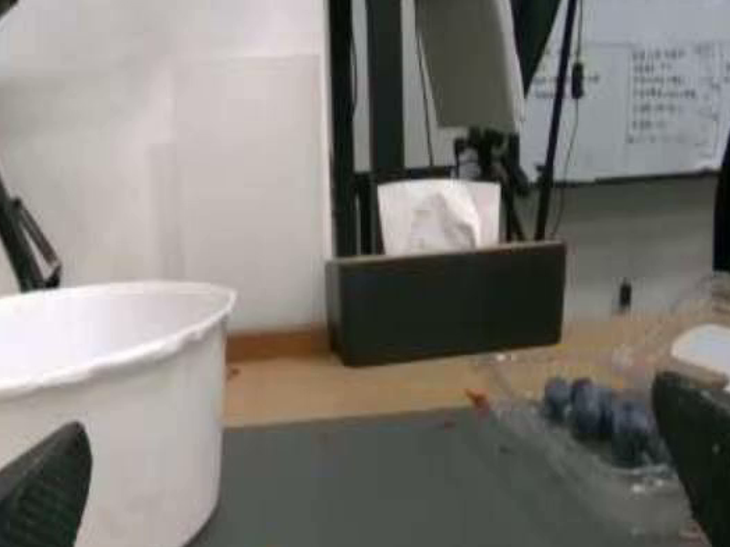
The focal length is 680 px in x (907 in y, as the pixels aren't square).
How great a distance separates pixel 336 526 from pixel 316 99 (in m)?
0.406

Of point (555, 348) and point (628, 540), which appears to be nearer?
point (628, 540)

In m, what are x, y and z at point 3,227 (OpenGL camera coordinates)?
(-0.315, 0.031, -0.571)

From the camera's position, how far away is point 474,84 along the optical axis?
1.405m

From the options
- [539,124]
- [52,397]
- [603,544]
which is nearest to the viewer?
[52,397]

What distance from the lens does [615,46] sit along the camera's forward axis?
2638 millimetres

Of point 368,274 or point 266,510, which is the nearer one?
point 266,510

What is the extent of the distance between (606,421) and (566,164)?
233.3 cm

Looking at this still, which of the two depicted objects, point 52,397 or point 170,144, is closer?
point 52,397

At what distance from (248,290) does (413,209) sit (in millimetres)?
180

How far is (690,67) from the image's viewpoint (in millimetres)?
2693

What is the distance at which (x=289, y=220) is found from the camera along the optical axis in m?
0.698

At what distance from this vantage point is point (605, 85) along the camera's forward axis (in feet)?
8.693

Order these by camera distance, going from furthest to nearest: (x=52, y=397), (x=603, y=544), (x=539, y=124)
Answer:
1. (x=539, y=124)
2. (x=603, y=544)
3. (x=52, y=397)

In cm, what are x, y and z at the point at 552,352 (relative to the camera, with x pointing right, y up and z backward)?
(18.1, -5.9, -67.2)

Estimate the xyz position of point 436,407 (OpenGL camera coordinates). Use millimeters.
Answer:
(55, -79, -532)

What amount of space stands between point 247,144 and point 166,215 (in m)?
0.112

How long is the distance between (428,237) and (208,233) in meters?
0.224

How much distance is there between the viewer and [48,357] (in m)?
0.442

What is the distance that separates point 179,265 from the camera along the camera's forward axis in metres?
0.721

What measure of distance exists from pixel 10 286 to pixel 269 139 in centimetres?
30.2

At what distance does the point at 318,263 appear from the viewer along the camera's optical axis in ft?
2.326

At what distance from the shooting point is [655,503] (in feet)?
1.115
